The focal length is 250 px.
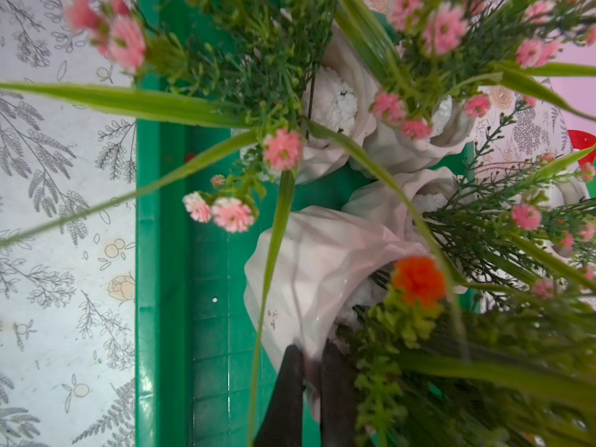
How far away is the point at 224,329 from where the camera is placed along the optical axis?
0.667 ft

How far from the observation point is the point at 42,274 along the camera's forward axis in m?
0.172

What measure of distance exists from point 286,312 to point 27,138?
203 millimetres

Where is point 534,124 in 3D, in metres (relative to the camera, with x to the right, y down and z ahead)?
(0.338, -0.132, 0.338)

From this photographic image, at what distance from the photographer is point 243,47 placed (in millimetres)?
82

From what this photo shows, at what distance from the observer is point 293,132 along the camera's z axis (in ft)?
0.217

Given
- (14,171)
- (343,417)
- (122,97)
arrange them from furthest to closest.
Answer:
(14,171) > (122,97) > (343,417)

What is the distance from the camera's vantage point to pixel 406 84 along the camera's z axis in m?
0.078

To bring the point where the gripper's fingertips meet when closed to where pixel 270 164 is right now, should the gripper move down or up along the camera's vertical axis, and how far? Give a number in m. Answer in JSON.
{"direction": "up", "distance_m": 0.064}

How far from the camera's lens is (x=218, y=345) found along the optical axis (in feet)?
0.661

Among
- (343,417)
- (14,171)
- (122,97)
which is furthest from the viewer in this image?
(14,171)

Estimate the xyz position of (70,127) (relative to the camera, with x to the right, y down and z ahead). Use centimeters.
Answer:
(-15.5, -6.1, 17.8)

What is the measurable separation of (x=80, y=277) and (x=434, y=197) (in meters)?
0.260

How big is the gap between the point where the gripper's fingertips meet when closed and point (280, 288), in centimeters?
3.0

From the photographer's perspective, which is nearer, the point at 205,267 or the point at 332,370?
the point at 332,370

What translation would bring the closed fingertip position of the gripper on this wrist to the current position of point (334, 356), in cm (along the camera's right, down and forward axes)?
(0.7, -0.7, -1.1)

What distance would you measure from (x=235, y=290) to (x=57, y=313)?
0.113m

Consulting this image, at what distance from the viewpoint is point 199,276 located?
198mm

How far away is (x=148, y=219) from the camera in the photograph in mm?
136

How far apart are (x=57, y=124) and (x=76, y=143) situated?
15 millimetres

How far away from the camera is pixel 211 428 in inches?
7.81

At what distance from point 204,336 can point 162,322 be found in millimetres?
65

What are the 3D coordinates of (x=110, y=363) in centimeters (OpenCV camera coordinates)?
(-12.9, 9.1, 18.2)

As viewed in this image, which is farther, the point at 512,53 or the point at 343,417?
the point at 512,53

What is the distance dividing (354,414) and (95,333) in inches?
7.61

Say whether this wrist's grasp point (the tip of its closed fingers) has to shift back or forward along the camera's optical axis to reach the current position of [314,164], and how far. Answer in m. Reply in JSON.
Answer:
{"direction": "forward", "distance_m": 0.058}

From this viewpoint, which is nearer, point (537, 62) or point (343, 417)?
point (343, 417)
